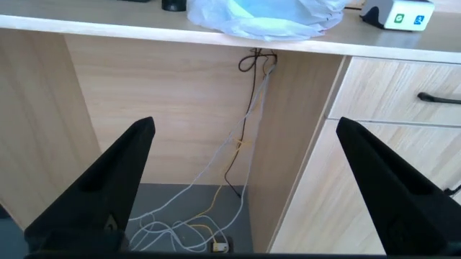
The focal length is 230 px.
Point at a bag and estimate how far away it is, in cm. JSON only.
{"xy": [266, 16], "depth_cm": 34.0}
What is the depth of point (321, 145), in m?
0.522
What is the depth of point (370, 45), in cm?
37.7
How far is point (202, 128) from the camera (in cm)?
104.3
